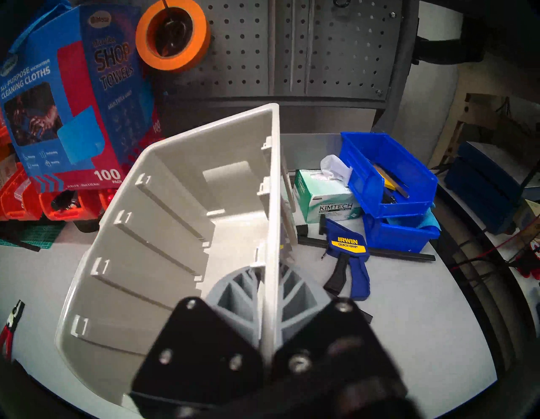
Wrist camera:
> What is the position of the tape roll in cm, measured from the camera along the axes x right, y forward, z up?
[-10.9, 26.7, 24.5]
